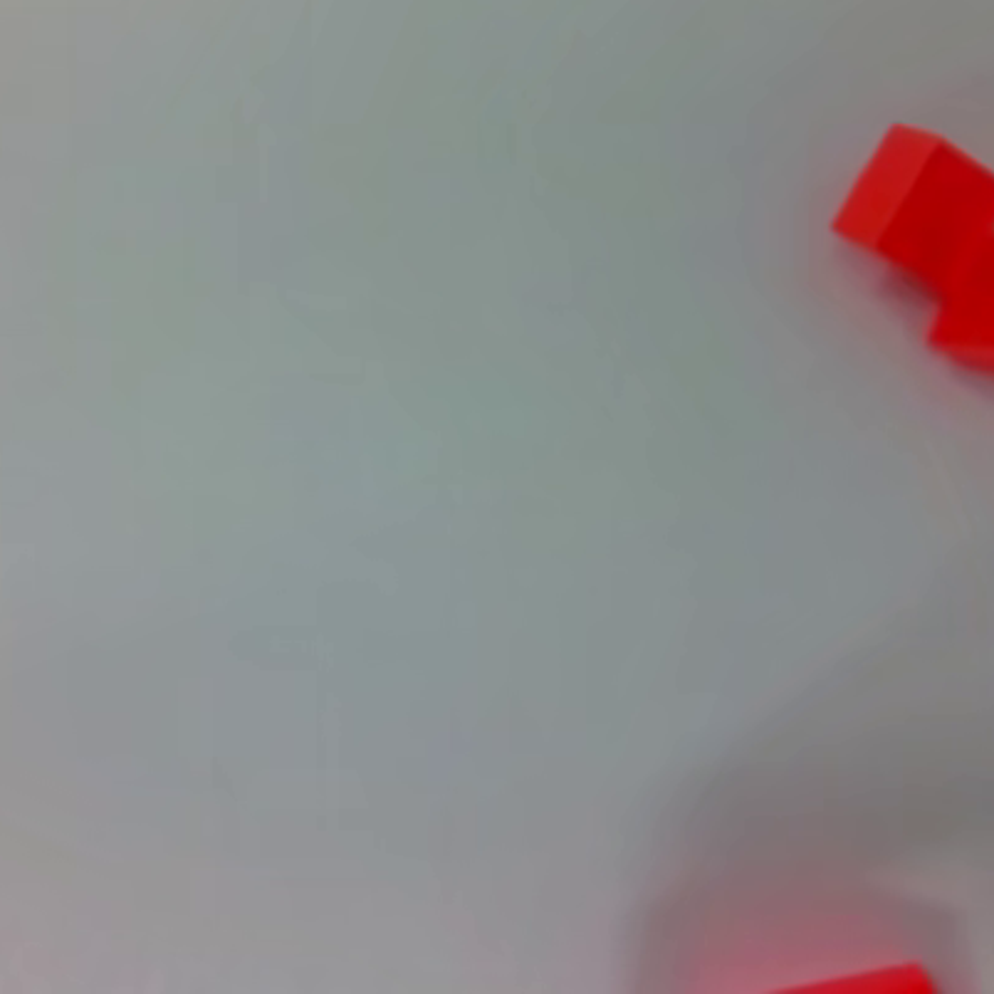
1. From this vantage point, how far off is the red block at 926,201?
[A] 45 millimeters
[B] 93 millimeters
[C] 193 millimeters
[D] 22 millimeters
C
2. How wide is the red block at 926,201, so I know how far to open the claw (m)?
0.017 meters
